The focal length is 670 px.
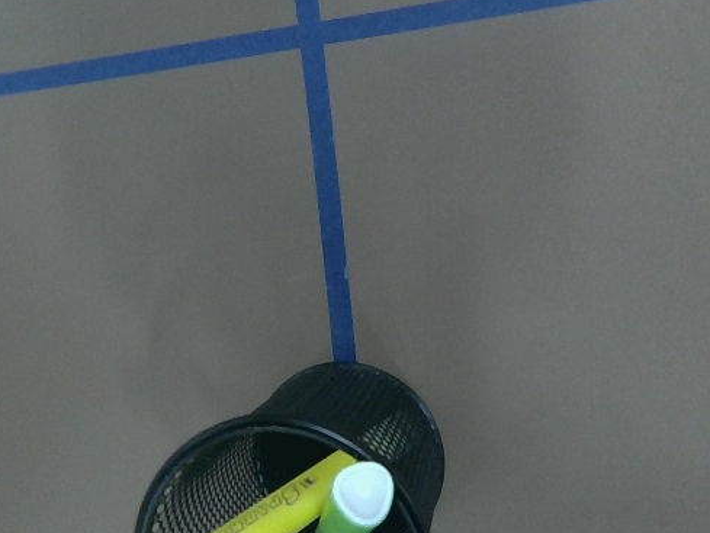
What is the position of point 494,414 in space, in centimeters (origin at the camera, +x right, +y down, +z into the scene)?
(5.7, 6.1, 27.7)

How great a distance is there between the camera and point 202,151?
0.294 m

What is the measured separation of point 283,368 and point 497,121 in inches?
5.43

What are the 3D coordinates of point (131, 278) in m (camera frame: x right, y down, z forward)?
(-0.101, 0.005, 0.303)

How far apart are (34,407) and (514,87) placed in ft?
0.851

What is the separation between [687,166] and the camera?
25.7 cm

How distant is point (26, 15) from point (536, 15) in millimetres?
228

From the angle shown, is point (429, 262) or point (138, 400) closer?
point (429, 262)

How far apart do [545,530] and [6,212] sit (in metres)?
0.277

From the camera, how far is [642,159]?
0.854 feet

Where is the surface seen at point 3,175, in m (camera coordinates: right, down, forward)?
(-0.164, -0.043, 0.313)

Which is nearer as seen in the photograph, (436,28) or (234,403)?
(436,28)

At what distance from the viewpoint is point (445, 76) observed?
0.273 metres

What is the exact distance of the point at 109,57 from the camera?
29.9cm

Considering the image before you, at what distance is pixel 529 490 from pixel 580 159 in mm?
136

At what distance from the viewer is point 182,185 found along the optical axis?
296 mm

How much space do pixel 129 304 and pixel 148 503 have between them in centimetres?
12.1

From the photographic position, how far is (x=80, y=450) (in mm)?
313

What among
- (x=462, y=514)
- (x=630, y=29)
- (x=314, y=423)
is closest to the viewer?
(x=314, y=423)

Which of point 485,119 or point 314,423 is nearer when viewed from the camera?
point 314,423

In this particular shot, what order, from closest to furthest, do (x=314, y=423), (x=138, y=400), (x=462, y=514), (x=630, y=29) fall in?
1. (x=314, y=423)
2. (x=630, y=29)
3. (x=462, y=514)
4. (x=138, y=400)

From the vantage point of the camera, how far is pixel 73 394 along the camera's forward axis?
31.2 centimetres

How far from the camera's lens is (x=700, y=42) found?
254 mm
